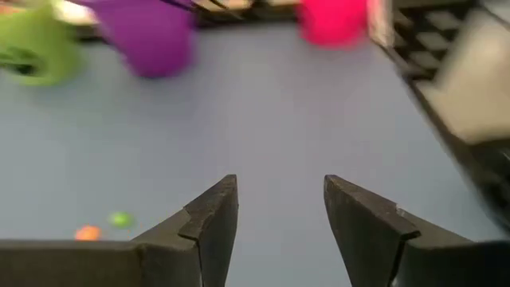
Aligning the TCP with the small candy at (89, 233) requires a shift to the left.
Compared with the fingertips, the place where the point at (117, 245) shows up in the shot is lower.
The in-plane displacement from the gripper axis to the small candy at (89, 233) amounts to 6.7 in to the left and 4.2 in down.
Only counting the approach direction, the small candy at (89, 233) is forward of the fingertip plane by 4.0 in.
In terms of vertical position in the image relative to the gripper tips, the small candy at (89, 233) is further down.
